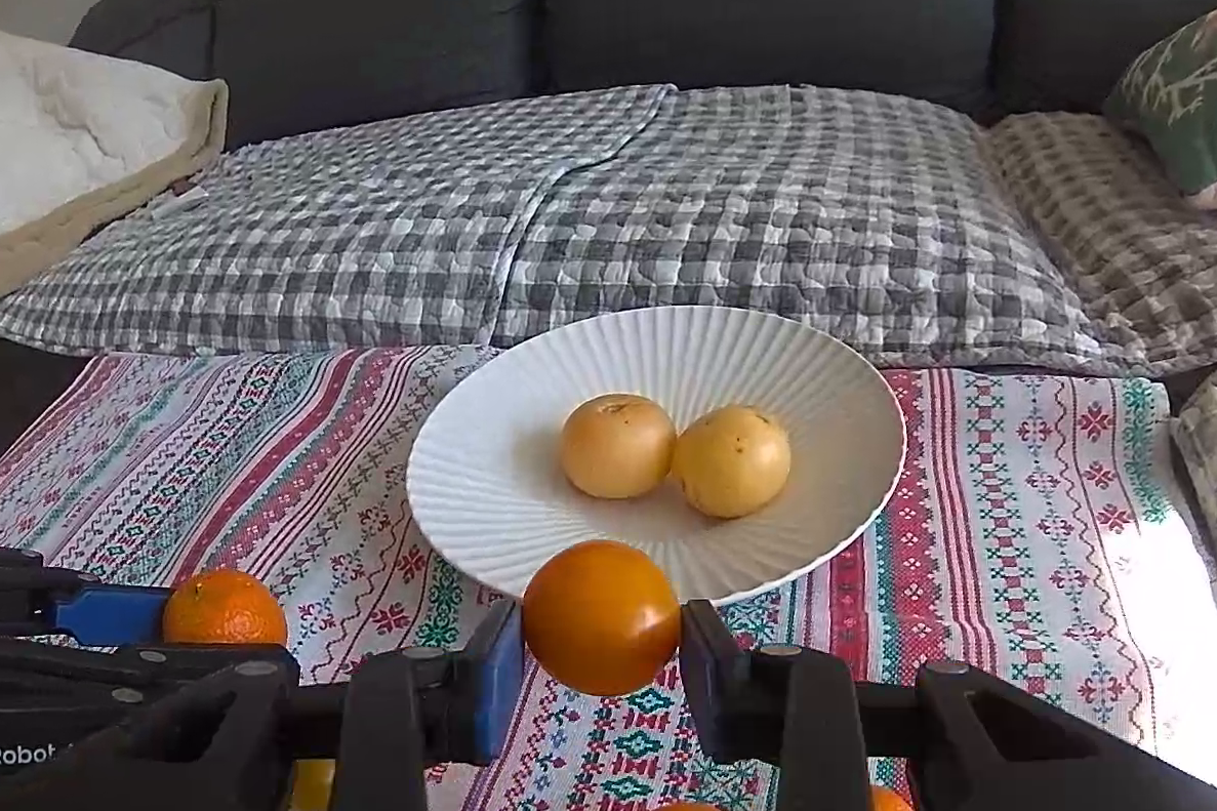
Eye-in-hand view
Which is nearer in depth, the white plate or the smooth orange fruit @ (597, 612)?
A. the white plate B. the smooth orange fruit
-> B.
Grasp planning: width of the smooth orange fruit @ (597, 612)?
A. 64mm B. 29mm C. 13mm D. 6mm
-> B.
